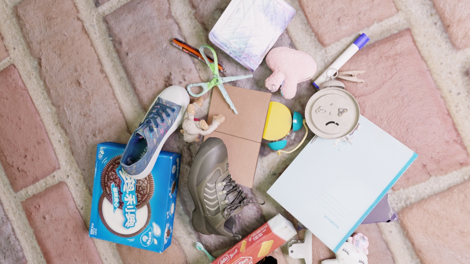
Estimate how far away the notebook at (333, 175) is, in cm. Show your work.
Opposite edges: (381, 128), (301, 223)
Actual size across the line of sight: about 25.3 cm
Size in the image = sqrt((381 - 301)^2 + (223 - 128)^2) = 124 px
Focal length: about 340 px
Distance from the camera = focal length * actual size / size in the image = 340 * 25.3 / 124 = 69.4 cm
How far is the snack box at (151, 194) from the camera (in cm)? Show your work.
Opposite edges: (164, 151), (151, 251)
Actual size across the line of sight: about 24.5 cm
Size in the image = sqrt((164 - 151)^2 + (251 - 151)^2) = 101 px
Distance from the camera = focal length * actual size / size in the image = 340 * 24.5 / 101 = 82.5 cm
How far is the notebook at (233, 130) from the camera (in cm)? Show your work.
Opposite edges: (257, 90), (238, 183)
Actual size across the line of sight: about 21.3 cm
Size in the image = sqrt((257 - 238)^2 + (183 - 90)^2) = 95 px
Distance from the camera = focal length * actual size / size in the image = 340 * 21.3 / 95 = 76.2 cm
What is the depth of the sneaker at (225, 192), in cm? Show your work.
Opposite edges: (221, 139), (221, 235)
Actual size across the line of sight: about 20.3 cm
Size in the image = 235 - 139 = 96 px
Distance from the camera = focal length * actual size / size in the image = 340 * 20.3 / 96 = 71.9 cm
